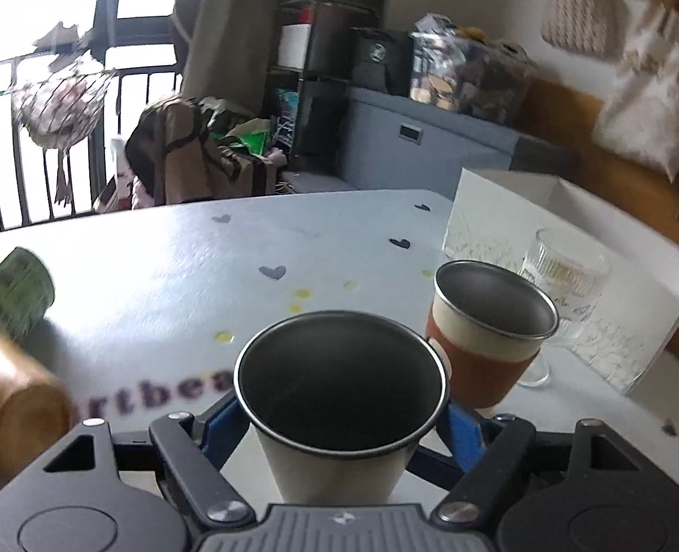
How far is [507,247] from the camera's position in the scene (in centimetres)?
41.1

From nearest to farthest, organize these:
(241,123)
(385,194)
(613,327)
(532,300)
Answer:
(532,300) → (613,327) → (385,194) → (241,123)

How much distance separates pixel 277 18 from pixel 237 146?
2.430 feet

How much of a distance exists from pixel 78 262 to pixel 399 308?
34.3cm

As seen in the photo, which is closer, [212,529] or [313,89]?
[212,529]

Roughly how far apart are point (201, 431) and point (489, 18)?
1.54 m

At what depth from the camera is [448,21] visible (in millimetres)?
929

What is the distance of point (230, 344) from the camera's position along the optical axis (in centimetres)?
29.4

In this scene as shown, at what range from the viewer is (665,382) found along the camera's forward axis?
0.33 metres

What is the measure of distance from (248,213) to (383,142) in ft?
2.54

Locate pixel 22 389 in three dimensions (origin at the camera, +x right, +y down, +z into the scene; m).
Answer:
(-0.163, 0.054, 0.146)

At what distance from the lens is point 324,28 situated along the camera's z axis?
1.14 m

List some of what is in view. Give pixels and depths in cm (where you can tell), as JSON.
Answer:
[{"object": "glass", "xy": [566, 279]}, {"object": "white cup", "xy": [342, 395], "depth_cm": 15.7}, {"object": "worktop", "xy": [159, 285], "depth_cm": 34.8}]

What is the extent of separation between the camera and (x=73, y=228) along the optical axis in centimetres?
42.1

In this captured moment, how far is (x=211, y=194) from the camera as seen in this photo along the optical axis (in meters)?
0.92

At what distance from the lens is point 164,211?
49.4 cm

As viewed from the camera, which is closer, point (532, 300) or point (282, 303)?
point (532, 300)

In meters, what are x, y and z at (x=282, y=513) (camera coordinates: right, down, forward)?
(-0.010, 0.040, 0.058)
